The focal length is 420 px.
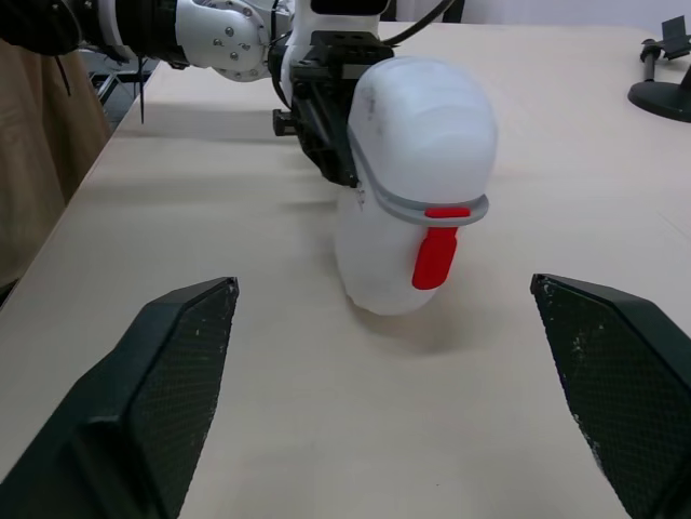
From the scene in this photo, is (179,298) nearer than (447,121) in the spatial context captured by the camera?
Yes

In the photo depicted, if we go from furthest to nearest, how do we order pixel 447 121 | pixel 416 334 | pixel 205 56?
pixel 205 56 → pixel 416 334 → pixel 447 121

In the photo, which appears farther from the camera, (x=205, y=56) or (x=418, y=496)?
(x=205, y=56)

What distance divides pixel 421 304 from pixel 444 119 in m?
0.083

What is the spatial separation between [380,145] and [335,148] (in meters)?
0.032

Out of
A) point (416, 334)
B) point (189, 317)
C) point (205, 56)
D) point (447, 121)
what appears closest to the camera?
point (189, 317)

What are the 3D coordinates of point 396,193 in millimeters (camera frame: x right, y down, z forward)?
(17, -25, 156)

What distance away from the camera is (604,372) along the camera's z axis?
7.6 centimetres

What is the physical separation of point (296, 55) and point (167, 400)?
0.718ft

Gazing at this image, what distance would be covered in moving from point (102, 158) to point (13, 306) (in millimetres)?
160

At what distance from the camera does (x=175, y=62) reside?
0.325 m

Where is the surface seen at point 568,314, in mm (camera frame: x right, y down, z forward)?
(45, 11, 87)

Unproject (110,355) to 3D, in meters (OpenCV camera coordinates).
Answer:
(-0.036, 0.014, 0.063)

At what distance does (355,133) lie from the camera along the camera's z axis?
17.7 centimetres

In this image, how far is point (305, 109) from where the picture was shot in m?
0.204

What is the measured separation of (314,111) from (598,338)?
16.2cm

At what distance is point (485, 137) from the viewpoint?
150 mm

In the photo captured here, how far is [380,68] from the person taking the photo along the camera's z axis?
0.541 ft

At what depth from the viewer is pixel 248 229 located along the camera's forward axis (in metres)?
0.258

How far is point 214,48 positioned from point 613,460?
335 mm

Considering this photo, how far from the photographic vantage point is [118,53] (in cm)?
31.3

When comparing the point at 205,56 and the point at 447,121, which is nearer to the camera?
the point at 447,121

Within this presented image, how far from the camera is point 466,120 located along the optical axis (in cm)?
14.9
